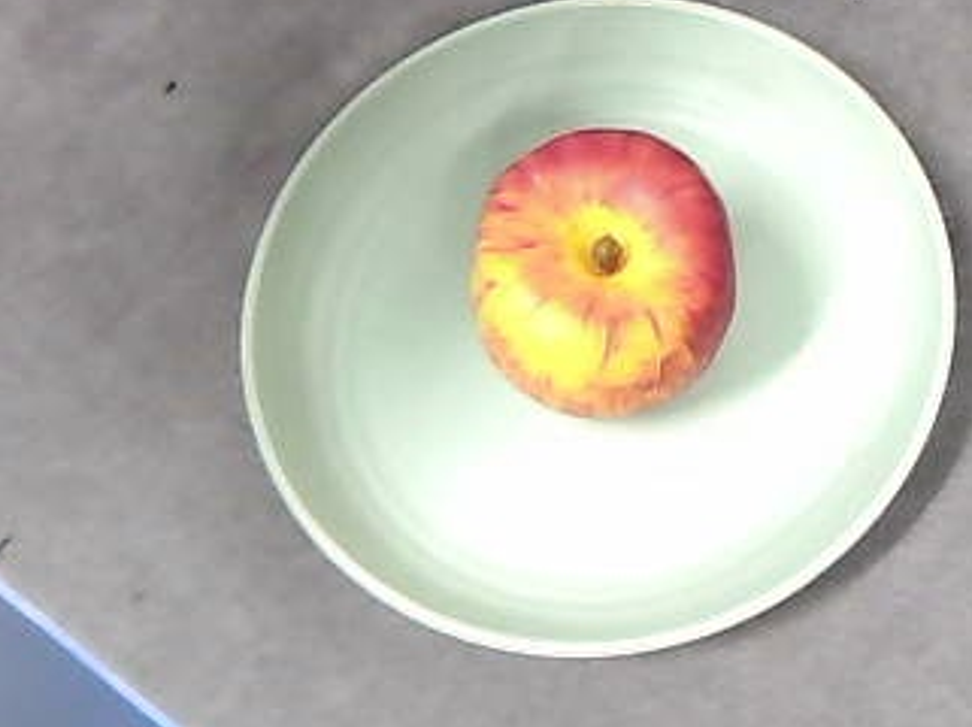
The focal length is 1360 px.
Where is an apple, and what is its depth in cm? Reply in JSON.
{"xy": [607, 268], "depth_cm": 34.5}
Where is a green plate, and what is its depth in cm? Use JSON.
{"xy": [519, 525], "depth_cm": 38.8}
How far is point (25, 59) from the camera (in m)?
0.453
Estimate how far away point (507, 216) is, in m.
0.343
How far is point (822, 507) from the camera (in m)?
0.372
